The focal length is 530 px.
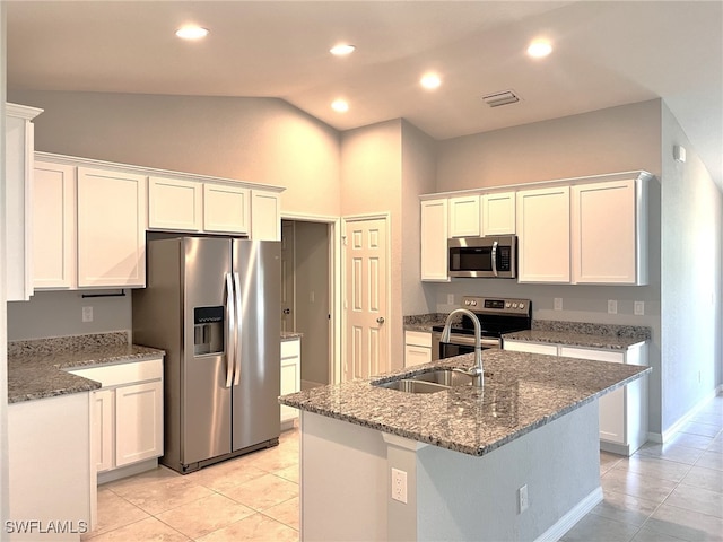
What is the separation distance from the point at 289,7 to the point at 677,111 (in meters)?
3.53

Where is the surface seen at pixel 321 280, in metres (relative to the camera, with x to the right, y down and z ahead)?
(-0.47, 0.11, 6.13)

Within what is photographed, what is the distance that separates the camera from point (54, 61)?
3.21 m

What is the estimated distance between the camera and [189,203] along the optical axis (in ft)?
13.8

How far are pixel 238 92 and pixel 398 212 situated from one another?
6.30 feet

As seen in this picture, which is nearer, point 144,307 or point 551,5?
point 551,5

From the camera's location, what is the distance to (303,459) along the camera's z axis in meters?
2.35

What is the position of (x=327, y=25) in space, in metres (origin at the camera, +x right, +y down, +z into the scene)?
(-0.21, -1.52, 3.26)

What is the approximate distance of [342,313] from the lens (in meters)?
5.94

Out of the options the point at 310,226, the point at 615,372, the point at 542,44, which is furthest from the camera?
the point at 310,226

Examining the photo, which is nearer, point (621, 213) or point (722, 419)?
point (621, 213)

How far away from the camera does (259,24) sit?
308 cm

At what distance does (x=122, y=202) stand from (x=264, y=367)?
1638 millimetres

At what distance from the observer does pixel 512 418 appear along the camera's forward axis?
77.3 inches

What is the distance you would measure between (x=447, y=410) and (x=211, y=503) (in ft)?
6.56

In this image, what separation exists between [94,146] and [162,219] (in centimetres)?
76

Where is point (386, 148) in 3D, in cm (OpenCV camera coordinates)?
(27, -128, 550)

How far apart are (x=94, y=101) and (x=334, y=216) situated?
8.62ft

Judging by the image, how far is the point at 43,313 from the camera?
3.74 metres

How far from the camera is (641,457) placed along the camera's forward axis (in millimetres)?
4105

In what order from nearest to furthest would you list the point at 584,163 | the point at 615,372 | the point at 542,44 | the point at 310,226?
the point at 615,372 → the point at 542,44 → the point at 584,163 → the point at 310,226

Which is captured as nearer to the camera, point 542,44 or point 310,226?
point 542,44

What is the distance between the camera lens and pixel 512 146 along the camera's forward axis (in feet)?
17.3
